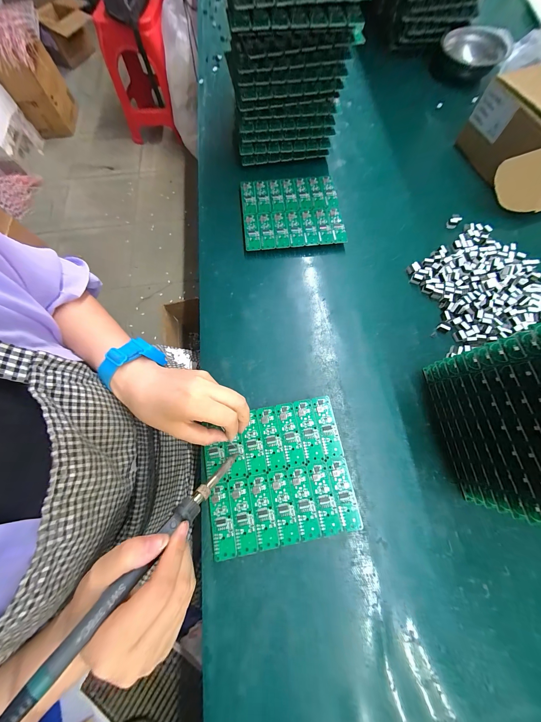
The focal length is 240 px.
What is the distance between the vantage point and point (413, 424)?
286mm

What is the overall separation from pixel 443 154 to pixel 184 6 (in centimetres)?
124.0

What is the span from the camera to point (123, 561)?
0.558 feet

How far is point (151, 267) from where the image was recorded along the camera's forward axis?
1.16 meters

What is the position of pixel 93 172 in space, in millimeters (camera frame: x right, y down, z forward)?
(-965, -1030, 1318)

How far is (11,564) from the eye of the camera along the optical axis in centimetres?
16.3

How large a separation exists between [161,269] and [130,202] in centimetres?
42.3

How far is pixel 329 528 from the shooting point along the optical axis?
0.24m

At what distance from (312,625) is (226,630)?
0.08m

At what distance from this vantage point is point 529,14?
1.994 ft

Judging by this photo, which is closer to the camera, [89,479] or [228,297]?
[89,479]

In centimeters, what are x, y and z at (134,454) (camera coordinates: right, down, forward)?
(-14.6, 10.0, 25.8)

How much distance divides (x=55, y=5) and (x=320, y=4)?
2.30 m

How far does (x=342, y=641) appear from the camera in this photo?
0.737ft

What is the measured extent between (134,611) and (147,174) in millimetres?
1751

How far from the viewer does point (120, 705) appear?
1.788 feet

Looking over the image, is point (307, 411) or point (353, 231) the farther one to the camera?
point (353, 231)

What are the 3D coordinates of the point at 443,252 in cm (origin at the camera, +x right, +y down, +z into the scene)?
(25.4, -15.9, 35.5)

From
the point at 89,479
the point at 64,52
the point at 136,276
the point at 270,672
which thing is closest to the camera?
the point at 89,479

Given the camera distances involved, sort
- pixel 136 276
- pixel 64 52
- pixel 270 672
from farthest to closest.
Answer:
pixel 64 52
pixel 136 276
pixel 270 672

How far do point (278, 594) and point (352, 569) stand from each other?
0.08m

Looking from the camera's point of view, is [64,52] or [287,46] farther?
[64,52]

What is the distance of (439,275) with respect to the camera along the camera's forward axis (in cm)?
34.0
